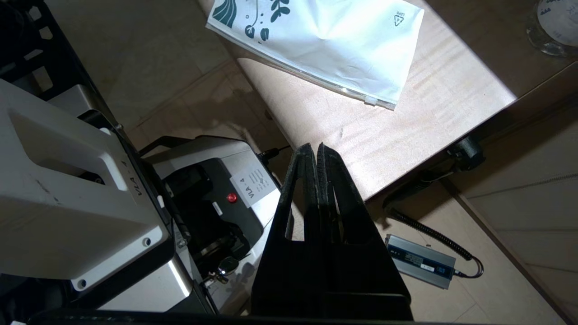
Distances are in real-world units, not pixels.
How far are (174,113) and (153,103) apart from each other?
11.7cm

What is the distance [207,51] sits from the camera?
130.6cm

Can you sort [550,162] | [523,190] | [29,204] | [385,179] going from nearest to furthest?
[29,204] → [385,179] → [550,162] → [523,190]

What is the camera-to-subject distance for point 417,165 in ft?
0.954

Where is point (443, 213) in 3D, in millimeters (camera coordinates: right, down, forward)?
(574, 198, 1102)

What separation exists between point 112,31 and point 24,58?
108.6 centimetres

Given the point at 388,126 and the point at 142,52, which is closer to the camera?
the point at 388,126

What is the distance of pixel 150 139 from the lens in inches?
48.43

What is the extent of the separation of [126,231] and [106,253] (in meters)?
0.052

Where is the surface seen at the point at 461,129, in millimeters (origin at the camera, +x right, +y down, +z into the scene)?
(172, -33, 295)

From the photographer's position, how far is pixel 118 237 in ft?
1.167

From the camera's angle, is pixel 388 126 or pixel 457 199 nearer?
pixel 388 126

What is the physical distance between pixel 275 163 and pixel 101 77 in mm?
928

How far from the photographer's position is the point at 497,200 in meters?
0.840

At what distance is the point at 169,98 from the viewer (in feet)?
4.161

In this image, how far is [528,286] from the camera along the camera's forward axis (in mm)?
1026

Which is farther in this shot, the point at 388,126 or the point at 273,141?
the point at 273,141

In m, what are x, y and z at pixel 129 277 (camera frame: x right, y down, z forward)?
(-0.217, 0.155, 0.384)

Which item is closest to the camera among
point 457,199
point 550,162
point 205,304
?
point 205,304

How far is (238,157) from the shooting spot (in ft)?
2.864

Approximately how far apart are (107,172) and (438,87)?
424 mm

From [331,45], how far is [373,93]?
74 mm

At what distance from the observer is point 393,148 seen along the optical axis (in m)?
0.296
